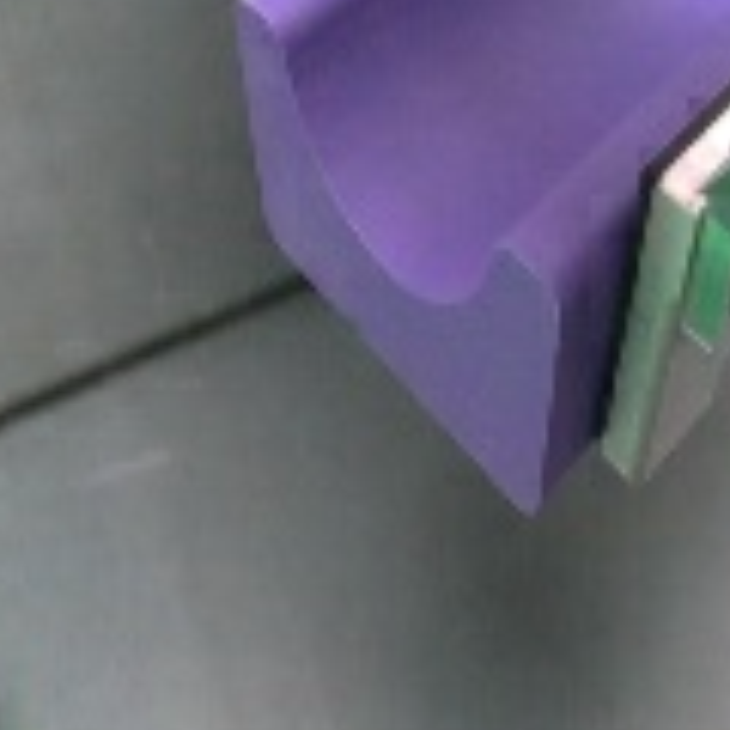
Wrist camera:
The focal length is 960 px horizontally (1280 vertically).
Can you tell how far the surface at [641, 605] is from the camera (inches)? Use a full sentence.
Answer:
Along the camera's viewing axis, the surface at [641, 605] is 10.5 inches out.
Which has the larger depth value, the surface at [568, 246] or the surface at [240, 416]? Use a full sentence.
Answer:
Of the surface at [568, 246] and the surface at [240, 416], the more distant from the viewpoint is the surface at [240, 416].
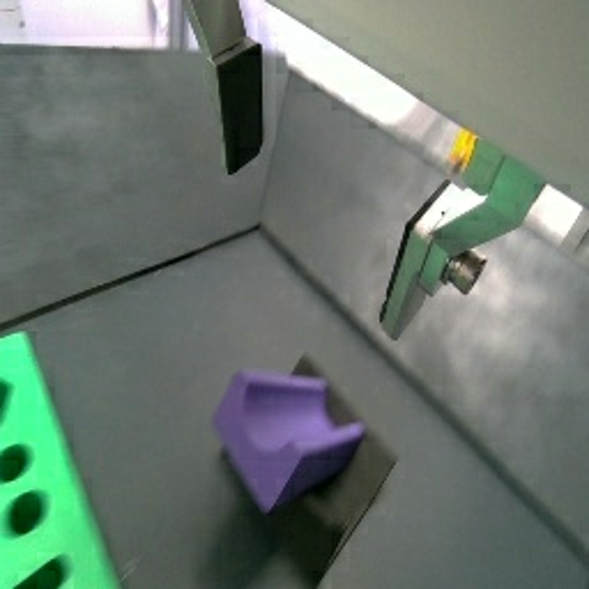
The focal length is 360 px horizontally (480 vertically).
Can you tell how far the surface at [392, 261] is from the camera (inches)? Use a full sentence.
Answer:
Along the camera's viewing axis, the surface at [392, 261] is 18.9 inches out.
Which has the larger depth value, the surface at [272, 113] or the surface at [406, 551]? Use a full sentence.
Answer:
Of the surface at [272, 113] and the surface at [406, 551], the more distant from the viewpoint is the surface at [272, 113].
